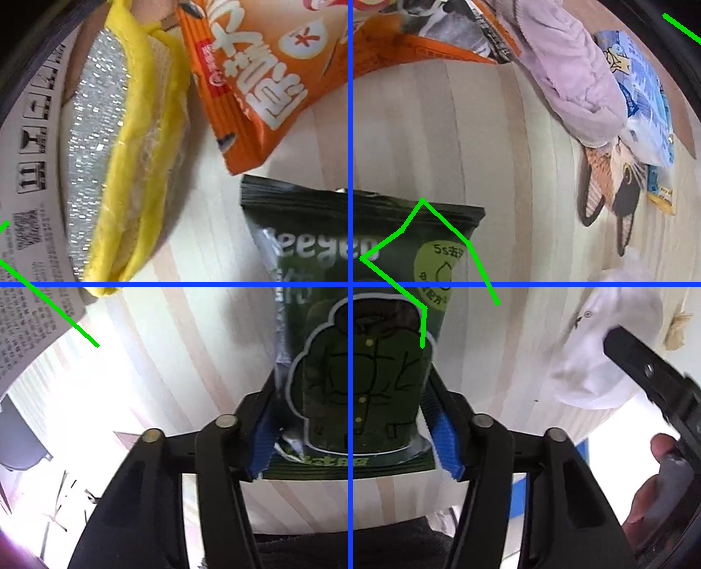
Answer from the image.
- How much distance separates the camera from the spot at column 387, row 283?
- Around 79 mm.
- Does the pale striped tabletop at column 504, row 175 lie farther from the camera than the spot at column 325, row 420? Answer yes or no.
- yes
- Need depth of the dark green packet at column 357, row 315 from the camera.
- Estimated at 80 mm.
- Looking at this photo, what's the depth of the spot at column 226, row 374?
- It's roughly 141 mm from the lens.
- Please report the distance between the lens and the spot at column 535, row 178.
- I'd estimate 113 mm.
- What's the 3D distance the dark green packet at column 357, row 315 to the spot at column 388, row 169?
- Around 68 mm, point to point.
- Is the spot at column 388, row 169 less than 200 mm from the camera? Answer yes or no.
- yes
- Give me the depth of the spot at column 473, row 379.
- 169 mm, roughly.
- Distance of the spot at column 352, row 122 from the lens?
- The depth is 96 mm.
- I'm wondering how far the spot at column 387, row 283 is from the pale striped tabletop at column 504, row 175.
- Just about 96 mm.
